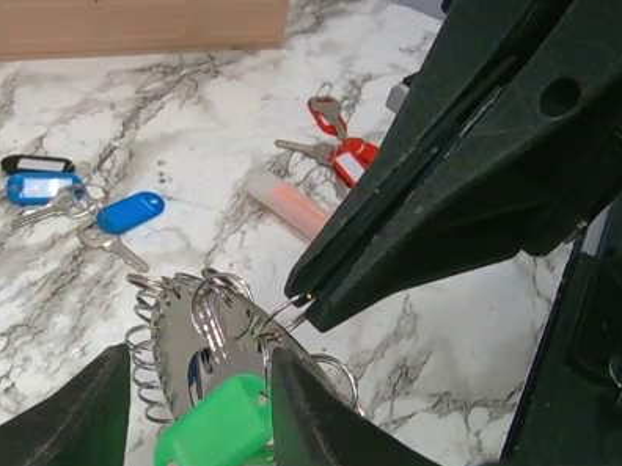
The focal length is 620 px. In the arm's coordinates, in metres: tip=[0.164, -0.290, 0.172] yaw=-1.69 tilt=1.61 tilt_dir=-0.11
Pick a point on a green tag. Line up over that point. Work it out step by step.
Green tag: pixel (228, 425)
Going straight down, the gripper lands at: (187, 447)
Error right in the image ~ 0.011 m
Error up in the image ~ 0.002 m
Image right, in the arm's axes = (cos(yaw), sin(yaw)) = (cos(-1.69), sin(-1.69)) = (-0.119, -0.993)
Image up, in the arm's axes = (-sin(yaw), cos(yaw)) = (0.993, -0.119)
Move = error right * image right + error up * image up = 0.011 * (-0.119, -0.993) + 0.002 * (0.993, -0.119) = (0.001, -0.011) m
Goal = tip + move = (0.164, -0.290) + (0.001, -0.011) = (0.165, -0.301) m
Length of the move = sqrt(0.001**2 + (-0.011)**2) = 0.011 m
Lined up before moving (within 0.02 m)? 0.011 < 0.02, so yes
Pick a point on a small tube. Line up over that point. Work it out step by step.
Small tube: pixel (308, 217)
Going straight down, the gripper lands at: (187, 447)
Error right in the image ~ 0.075 m
Error up in the image ~ 0.213 m
Image right, in the arm's axes = (cos(yaw), sin(yaw)) = (cos(-1.69), sin(-1.69)) = (-0.119, -0.993)
Image up, in the arm's axes = (-sin(yaw), cos(yaw)) = (0.993, -0.119)
Move = error right * image right + error up * image up = 0.075 * (-0.119, -0.993) + 0.213 * (0.993, -0.119) = (0.203, -0.100) m
Goal = tip + move = (0.164, -0.290) + (0.203, -0.100) = (0.367, -0.390) m
Length of the move = sqrt(0.203**2 + (-0.100)**2) = 0.226 m
Lined up before moving (within 0.02 m)? 0.226 >= 0.02, so no
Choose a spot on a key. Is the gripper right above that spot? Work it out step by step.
Key: pixel (99, 240)
Going straight down, the gripper lands at: (187, 447)
Error right in the image ~ -0.055 m
Error up in the image ~ 0.188 m
Image right, in the arm's axes = (cos(yaw), sin(yaw)) = (cos(-1.69), sin(-1.69)) = (-0.119, -0.993)
Image up, in the arm's axes = (-sin(yaw), cos(yaw)) = (0.993, -0.119)
Move = error right * image right + error up * image up = -0.055 * (-0.119, -0.993) + 0.188 * (0.993, -0.119) = (0.193, 0.032) m
Goal = tip + move = (0.164, -0.290) + (0.193, 0.032) = (0.357, -0.258) m
Length of the move = sqrt(0.193**2 + 0.032**2) = 0.196 m
Lined up (within 0.02 m)? 0.196 >= 0.02, so no
